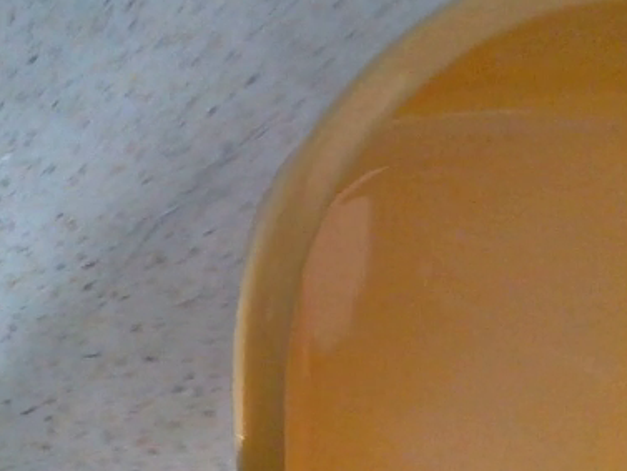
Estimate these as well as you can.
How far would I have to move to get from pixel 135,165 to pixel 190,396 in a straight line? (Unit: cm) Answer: approx. 9.1 centimeters
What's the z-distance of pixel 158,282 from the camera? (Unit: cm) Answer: approx. 24.4 centimeters
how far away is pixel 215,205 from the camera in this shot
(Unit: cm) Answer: approx. 24.5 centimeters
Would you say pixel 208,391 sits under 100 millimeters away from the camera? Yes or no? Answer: no
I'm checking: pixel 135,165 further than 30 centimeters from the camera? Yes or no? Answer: no
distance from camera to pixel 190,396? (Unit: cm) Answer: approx. 23.7 centimeters
